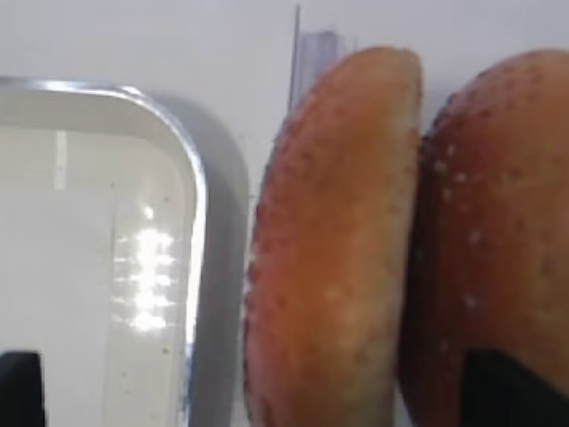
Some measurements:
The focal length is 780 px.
<question>How far is the bun halves at column 544, row 249 away from point column 133, row 403, in cm? Number only.</question>
<answer>13.8</answer>
<question>Is point column 467, row 58 nearer the camera than the bun halves at column 544, row 249, or is it the reverse?</question>
<answer>bun halves at column 544, row 249</answer>
<question>Tell me how much more distant point column 10, row 325 is than point column 494, row 293. (Unit: cm) Number only.</question>
<answer>9.7</answer>
<question>Point column 419, row 372 vs point column 442, row 102, which is nearer the lens?</question>
<answer>point column 419, row 372</answer>
<question>I want to know how far point column 467, row 58 is from point column 10, row 325. (Unit: cm) Number only.</question>
<answer>15.1</answer>
<question>Point column 133, row 403 is how far from the camera, in cm? Number only.</question>
<answer>22.2</answer>
